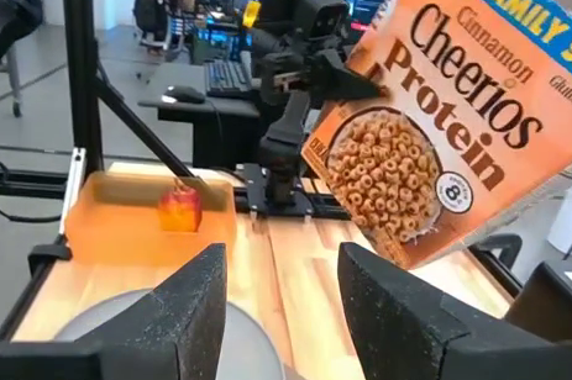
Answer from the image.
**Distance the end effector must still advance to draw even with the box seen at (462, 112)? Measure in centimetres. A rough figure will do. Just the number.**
26

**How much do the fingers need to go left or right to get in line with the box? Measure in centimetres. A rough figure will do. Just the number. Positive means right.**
18

